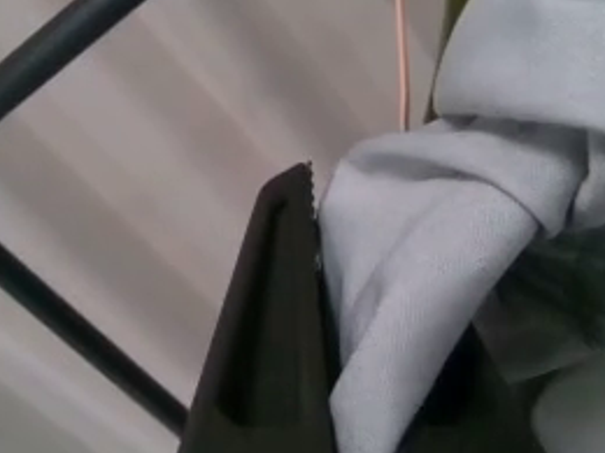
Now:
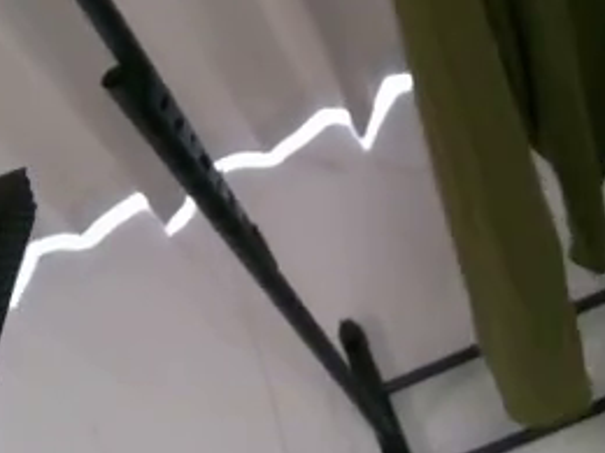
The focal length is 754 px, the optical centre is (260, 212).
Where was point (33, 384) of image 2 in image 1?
out of view
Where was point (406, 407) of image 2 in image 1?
out of view
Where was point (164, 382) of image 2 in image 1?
out of view
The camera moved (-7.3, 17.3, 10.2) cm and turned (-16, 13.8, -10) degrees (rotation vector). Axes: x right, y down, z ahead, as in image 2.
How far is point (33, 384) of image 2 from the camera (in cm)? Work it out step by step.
In image 1: out of view, so can't triangulate
Depth by eye ≈ 141.6 cm
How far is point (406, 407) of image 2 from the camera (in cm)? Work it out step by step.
In image 1: out of view, so can't triangulate
Depth by eye ≈ 111.3 cm
